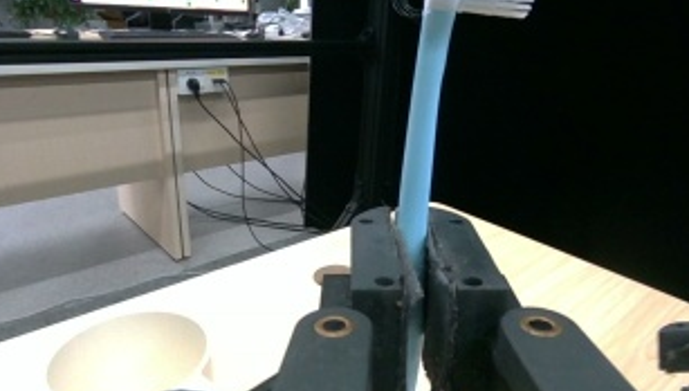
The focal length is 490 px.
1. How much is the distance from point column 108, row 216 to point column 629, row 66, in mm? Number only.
2046
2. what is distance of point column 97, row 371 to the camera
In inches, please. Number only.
10.3
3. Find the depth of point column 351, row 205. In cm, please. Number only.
158.0
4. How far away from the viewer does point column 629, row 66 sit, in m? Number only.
1.005
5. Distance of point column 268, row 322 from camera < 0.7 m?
Yes.
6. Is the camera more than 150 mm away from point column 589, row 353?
No.
